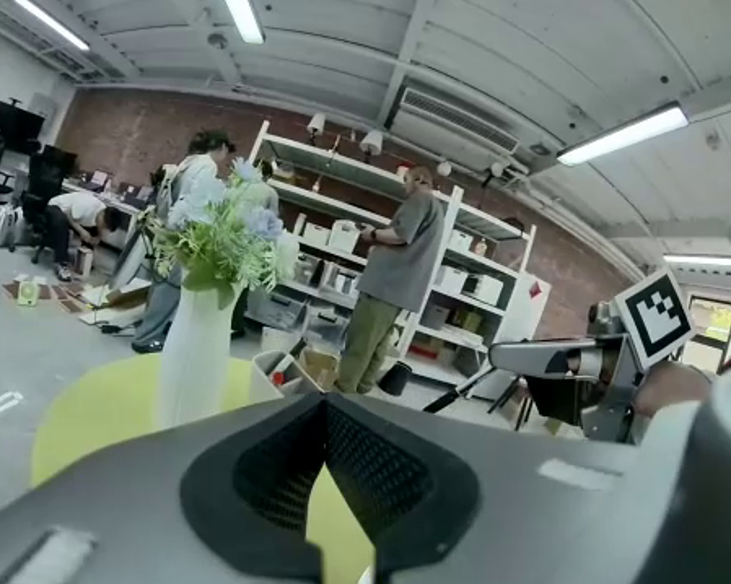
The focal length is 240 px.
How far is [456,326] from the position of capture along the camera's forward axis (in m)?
2.843

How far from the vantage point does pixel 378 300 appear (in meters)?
1.405

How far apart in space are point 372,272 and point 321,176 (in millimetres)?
1664

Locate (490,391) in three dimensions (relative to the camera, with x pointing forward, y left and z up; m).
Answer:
(2.639, -1.443, -1.121)

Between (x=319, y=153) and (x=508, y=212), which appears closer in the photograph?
(x=319, y=153)

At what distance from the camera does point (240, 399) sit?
38.2cm

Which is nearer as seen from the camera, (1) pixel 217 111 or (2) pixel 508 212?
(1) pixel 217 111

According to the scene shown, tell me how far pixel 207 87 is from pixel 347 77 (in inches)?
72.86

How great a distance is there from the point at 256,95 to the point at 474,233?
319.2cm

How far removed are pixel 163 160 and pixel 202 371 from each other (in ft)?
11.735

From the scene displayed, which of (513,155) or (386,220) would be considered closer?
(386,220)

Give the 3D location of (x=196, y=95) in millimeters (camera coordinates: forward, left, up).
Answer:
(2179, 2135, 2641)

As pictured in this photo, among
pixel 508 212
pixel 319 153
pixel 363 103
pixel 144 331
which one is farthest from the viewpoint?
pixel 508 212

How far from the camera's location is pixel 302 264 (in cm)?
218.0

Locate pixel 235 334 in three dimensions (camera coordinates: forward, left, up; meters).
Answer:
(1.878, 1.091, -0.374)

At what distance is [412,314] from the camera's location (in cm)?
232.8

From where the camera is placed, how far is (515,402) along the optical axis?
9.450 ft

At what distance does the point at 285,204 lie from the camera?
2425 millimetres

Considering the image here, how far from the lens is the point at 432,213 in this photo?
4.555 ft

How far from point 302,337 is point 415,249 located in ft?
4.445

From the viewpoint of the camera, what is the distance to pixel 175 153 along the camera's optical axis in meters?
2.252

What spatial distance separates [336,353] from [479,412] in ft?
5.242

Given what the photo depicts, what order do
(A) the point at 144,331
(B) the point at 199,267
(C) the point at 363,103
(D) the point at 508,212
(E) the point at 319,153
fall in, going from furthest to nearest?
(D) the point at 508,212 > (C) the point at 363,103 > (E) the point at 319,153 > (A) the point at 144,331 > (B) the point at 199,267
